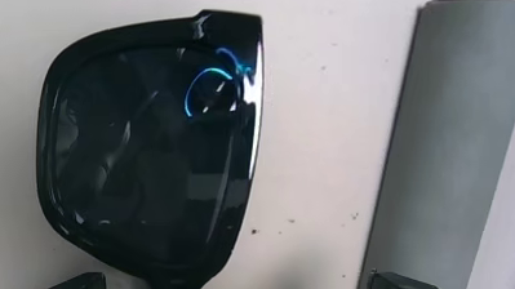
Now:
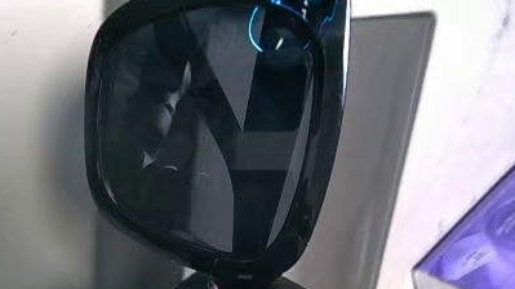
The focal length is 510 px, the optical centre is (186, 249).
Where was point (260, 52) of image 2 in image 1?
moved
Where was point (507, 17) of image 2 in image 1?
out of view
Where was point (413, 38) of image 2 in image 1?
out of view
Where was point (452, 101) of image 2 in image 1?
out of view
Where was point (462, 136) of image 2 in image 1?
out of view
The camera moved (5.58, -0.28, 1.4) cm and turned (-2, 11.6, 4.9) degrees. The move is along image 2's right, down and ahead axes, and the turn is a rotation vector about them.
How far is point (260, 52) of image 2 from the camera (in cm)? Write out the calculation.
Same point in image 1: it moved, so can't triangulate
Estimated depth ≈ 10.2 cm
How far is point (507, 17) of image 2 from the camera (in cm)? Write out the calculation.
Same point in image 1: out of view, so can't triangulate
Estimated depth ≈ 25.2 cm
